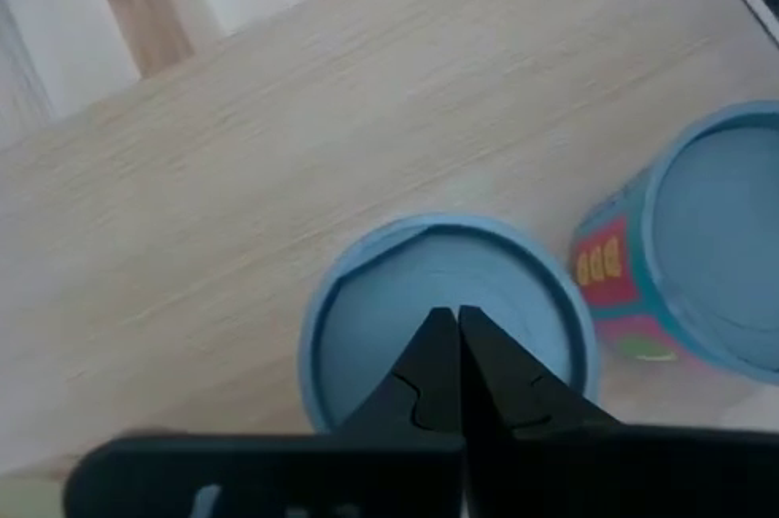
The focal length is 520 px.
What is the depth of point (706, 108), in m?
0.177
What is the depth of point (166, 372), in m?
0.167
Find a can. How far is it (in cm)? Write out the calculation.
Location: (732, 256)
Edges: (734, 107), (734, 371)
Span in pixels = 371 - 107 = 264 px
Real span ≈ 5.8 cm
Distance from the camera = focal length * real span / span in pixels = 520 * 5.8 / 264 = 11.4 cm
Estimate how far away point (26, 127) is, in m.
0.240
